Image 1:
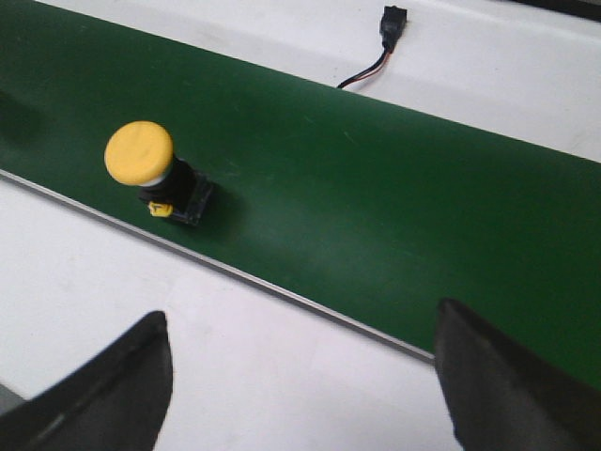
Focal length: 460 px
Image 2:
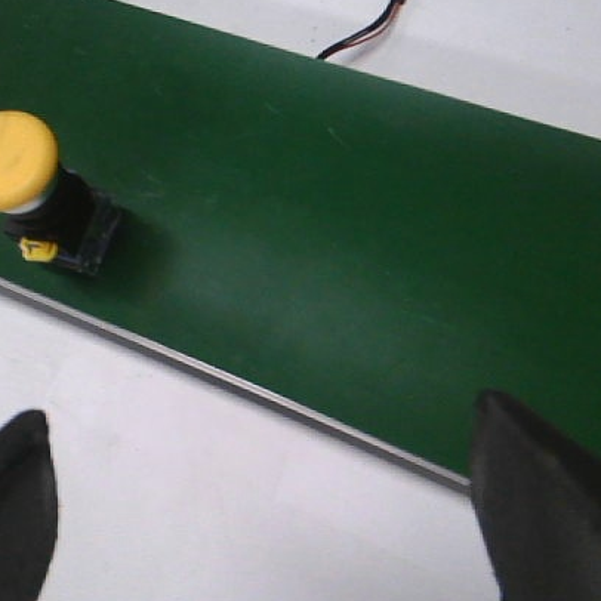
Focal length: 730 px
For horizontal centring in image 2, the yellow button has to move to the right.
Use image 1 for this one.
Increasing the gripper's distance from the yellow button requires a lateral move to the right.
